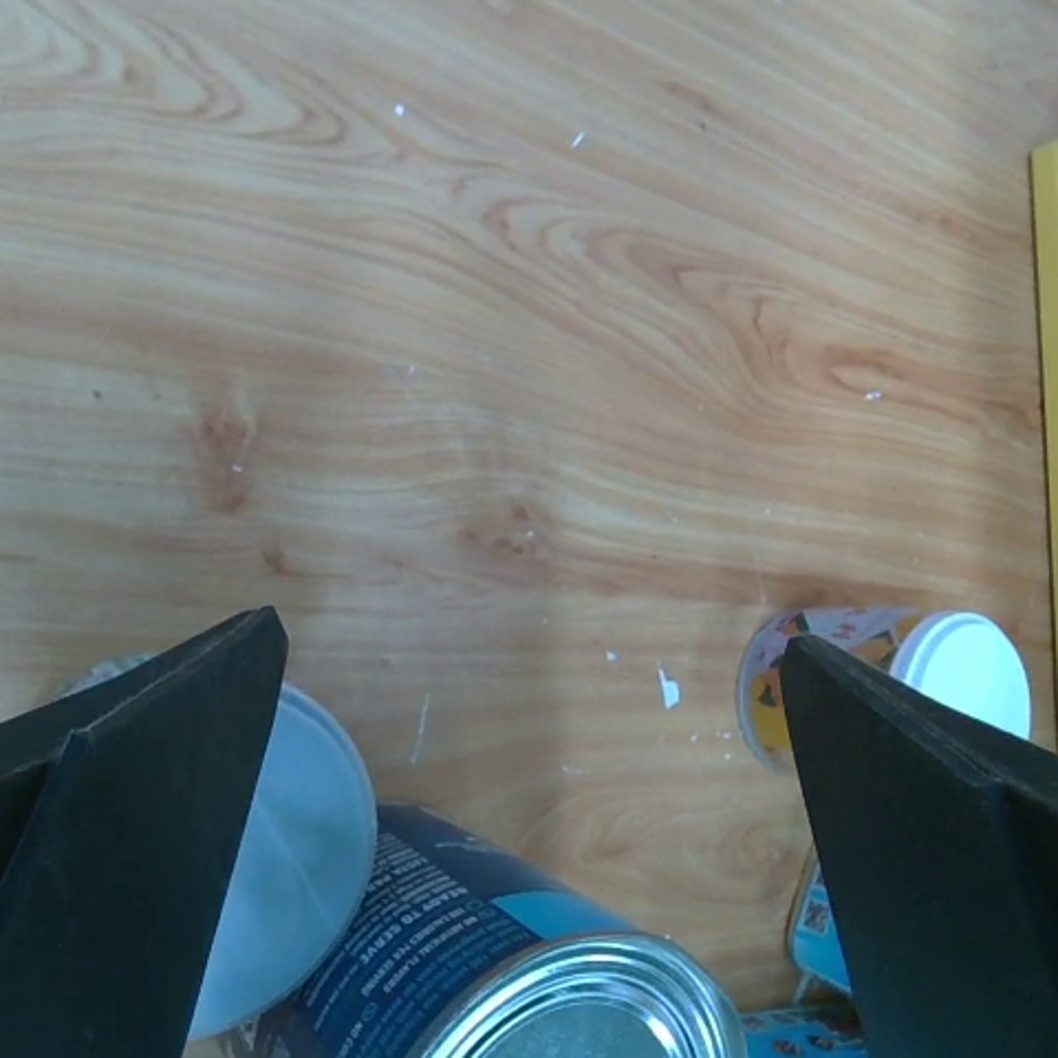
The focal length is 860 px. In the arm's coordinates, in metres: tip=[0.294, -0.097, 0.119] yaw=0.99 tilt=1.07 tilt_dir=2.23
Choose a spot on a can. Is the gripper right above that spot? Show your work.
Can: pixel (468, 957)
Where the gripper would land: (338, 634)
Offset right in the picture: about -0.004 m
Offset up in the picture: about -0.056 m
Picture right, in the arm's axes = (cos(yaw), sin(yaw)) = (cos(0.99), sin(0.99)) = (0.549, 0.836)
Picture up, in the arm's axes = (-sin(yaw), cos(yaw)) = (-0.836, 0.549)
Move = offset right * picture right + offset up * picture up = -0.004 * (0.549, 0.836) + (-0.056) * (-0.836, 0.549) = (0.045, -0.034) m
Target = tip + move = (0.294, -0.097) + (0.045, -0.034) = (0.339, -0.131) m
Distance to move = sqrt(0.045^2 + (-0.034)^2) = 0.056 m
Lined up (within 0.02 m)? 0.056 >= 0.02, so no
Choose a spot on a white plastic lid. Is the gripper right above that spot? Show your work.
White plastic lid: pixel (957, 660)
Where the gripper would land: (338, 634)
Offset right in the picture: about 0.176 m
Offset up in the picture: about -0.004 m
Picture right, in the arm's axes = (cos(yaw), sin(yaw)) = (cos(0.99), sin(0.99)) = (0.549, 0.836)
Picture up, in the arm's axes = (-sin(yaw), cos(yaw)) = (-0.836, 0.549)
Move = offset right * picture right + offset up * picture up = 0.176 * (0.549, 0.836) + (-0.004) * (-0.836, 0.549) = (0.100, 0.145) m
Target = tip + move = (0.294, -0.097) + (0.100, 0.145) = (0.394, 0.048) m
Distance to move = sqrt(0.100^2 + 0.145^2) = 0.176 m
Lined up (within 0.02 m)? 0.176 >= 0.02, so no
